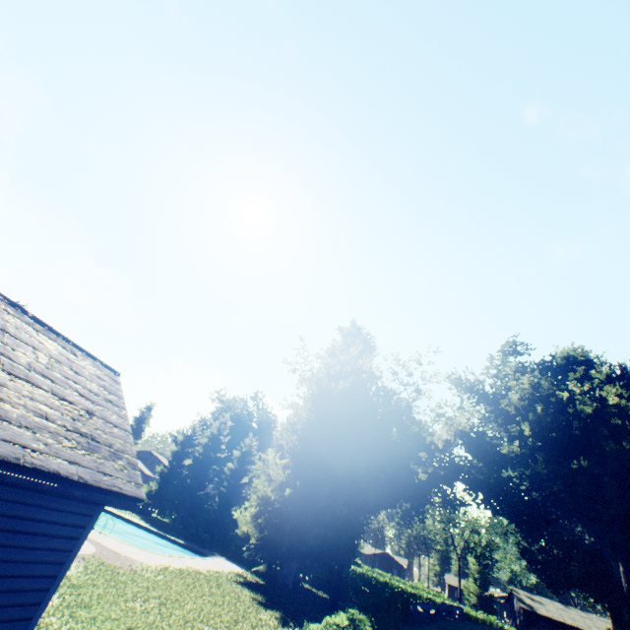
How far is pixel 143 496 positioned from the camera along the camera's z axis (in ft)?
19.9

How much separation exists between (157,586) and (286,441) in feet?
51.9

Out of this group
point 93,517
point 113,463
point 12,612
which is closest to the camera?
point 12,612

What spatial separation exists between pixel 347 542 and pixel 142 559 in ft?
46.3

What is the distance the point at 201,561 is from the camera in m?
23.4

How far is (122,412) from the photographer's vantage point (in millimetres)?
7336

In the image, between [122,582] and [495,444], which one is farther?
[495,444]

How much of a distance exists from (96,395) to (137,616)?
29.9 feet

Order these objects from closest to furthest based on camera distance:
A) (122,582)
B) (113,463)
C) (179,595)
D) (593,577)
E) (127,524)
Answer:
(113,463), (122,582), (179,595), (127,524), (593,577)

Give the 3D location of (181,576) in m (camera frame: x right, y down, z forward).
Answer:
(-7.33, 14.36, 17.31)

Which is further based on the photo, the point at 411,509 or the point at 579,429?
the point at 411,509

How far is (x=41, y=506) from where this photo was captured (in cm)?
470

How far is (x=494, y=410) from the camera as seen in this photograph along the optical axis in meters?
42.7

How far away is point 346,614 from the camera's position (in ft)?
41.1

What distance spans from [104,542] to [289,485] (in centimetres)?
1300

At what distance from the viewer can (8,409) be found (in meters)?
4.60

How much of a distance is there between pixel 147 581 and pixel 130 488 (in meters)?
13.1

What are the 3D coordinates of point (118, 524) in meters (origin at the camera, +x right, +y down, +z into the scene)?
(-19.65, 20.93, 31.52)

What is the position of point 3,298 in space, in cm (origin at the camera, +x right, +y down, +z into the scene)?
(-602, -31, 608)

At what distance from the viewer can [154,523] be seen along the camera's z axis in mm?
34688

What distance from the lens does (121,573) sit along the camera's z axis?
45.8ft

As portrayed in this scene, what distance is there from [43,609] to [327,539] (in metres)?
24.2
